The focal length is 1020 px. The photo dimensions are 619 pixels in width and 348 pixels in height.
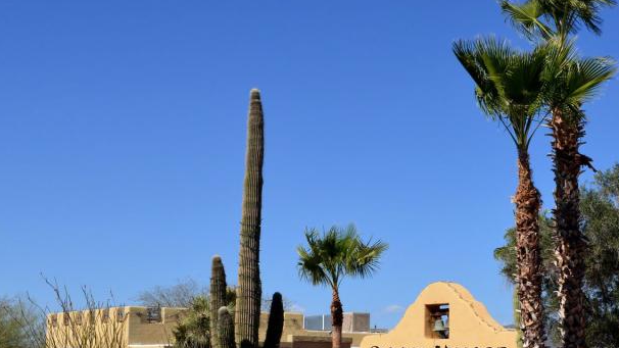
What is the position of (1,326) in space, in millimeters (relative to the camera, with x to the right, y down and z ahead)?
(-12598, 6235, 42122)

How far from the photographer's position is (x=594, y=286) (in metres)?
36.9

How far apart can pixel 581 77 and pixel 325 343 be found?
2178 centimetres

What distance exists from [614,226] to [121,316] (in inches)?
723

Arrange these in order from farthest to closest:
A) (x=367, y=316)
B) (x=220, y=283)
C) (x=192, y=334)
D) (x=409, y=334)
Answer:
(x=367, y=316) > (x=192, y=334) > (x=409, y=334) > (x=220, y=283)

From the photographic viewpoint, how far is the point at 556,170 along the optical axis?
18848mm

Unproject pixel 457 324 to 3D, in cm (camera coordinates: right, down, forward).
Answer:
(339, 345, 2333)

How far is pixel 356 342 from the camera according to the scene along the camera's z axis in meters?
43.2

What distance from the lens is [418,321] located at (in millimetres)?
24580

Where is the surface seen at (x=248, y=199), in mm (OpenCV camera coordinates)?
(-921, 389, 15553)

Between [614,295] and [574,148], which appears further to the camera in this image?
[614,295]

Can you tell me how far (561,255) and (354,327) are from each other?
2956cm

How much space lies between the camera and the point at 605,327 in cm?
3672

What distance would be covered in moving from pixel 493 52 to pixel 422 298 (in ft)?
26.3

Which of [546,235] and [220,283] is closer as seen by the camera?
[220,283]

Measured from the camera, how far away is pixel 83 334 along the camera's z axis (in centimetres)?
3374

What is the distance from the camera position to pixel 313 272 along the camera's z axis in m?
33.0

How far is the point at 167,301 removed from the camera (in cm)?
5659

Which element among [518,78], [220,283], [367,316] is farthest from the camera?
[367,316]

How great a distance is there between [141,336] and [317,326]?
11257 millimetres

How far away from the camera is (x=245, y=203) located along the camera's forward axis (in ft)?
51.2

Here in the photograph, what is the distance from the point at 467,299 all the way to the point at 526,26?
260 inches

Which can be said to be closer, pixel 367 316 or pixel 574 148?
pixel 574 148
